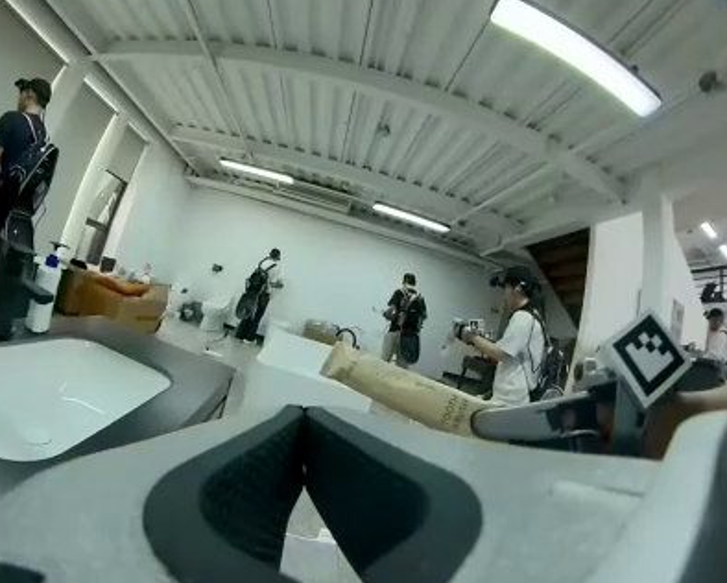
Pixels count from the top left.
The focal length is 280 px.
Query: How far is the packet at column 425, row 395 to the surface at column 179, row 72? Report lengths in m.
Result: Roughly 3.700 meters
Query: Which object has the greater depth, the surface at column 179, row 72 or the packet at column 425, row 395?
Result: The surface at column 179, row 72
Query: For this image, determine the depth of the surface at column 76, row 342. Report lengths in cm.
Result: Roughly 42.9 centimeters
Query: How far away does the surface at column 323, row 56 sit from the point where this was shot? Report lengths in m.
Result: Roughly 1.879 meters
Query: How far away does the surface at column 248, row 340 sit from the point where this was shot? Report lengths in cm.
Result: Roughly 427.3 centimeters
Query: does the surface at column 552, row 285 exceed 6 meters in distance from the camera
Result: No
